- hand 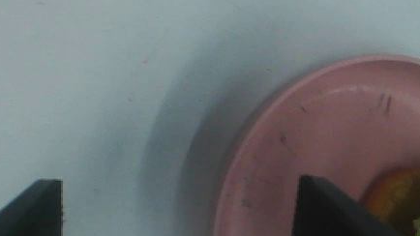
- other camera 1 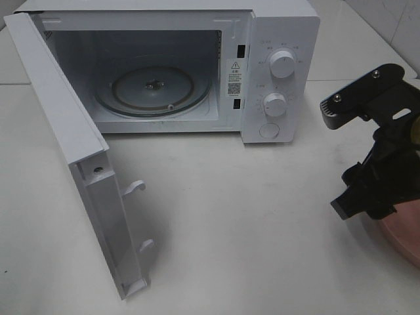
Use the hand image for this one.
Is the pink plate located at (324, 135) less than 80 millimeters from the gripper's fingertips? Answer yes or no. No.
